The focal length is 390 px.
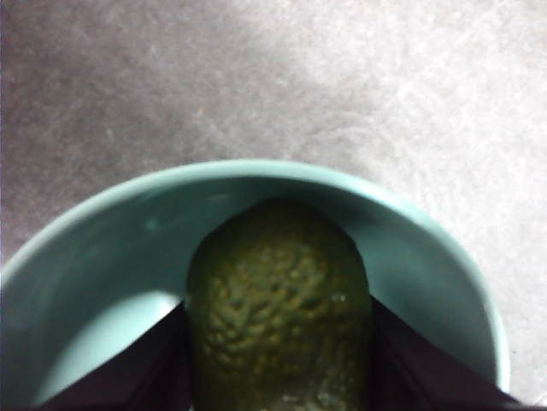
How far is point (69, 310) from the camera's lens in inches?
3.90

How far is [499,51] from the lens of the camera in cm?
13.1

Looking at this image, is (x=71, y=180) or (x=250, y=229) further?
(x=71, y=180)

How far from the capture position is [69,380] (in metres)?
0.103

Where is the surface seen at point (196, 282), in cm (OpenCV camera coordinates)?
(-1.9, 1.7, 8.7)

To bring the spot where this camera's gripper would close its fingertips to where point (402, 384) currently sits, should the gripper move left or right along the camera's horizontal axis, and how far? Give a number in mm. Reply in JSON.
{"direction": "right", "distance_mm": 24}

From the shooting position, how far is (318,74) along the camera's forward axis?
0.126 meters

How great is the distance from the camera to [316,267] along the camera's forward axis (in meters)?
0.081

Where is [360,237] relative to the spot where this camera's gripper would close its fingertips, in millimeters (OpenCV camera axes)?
(25, -19, 2)

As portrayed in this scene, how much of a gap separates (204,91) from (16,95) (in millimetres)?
57

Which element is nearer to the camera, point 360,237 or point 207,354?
point 207,354

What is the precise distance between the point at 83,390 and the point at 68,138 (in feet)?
0.271

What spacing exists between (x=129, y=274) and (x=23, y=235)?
5.2 cm

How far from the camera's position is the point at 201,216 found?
0.101 metres

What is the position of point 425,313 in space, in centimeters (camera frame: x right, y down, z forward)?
(4.6, 3.4, 12.4)

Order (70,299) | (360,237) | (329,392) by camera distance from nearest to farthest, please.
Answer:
(329,392)
(70,299)
(360,237)

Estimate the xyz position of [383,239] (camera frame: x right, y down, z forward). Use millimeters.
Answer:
(34, 11, 126)

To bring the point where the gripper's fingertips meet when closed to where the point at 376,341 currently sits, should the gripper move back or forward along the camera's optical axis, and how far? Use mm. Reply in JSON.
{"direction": "back", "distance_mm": 31}

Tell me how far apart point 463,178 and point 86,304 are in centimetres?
12.8

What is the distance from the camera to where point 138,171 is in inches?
5.06

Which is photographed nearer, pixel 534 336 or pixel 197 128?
pixel 197 128

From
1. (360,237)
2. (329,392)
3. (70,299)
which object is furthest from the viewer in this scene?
(360,237)

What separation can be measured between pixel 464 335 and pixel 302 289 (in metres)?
0.086

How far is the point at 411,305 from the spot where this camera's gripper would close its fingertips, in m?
0.040

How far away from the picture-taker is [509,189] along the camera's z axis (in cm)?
14.3

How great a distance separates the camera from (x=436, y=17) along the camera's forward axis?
0.414ft

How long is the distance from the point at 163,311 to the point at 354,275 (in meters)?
0.060
